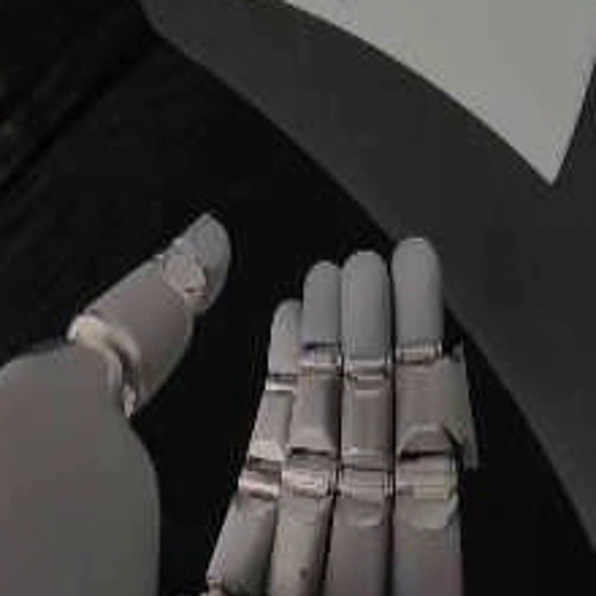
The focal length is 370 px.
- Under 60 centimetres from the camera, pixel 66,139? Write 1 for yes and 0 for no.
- 0
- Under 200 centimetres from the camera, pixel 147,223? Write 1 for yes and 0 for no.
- 1
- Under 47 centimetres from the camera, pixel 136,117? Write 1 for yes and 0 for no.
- 0
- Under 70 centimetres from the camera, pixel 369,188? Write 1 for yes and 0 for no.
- 1
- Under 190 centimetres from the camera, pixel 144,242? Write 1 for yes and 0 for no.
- 1
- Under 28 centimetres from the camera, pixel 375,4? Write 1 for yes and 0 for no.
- 1
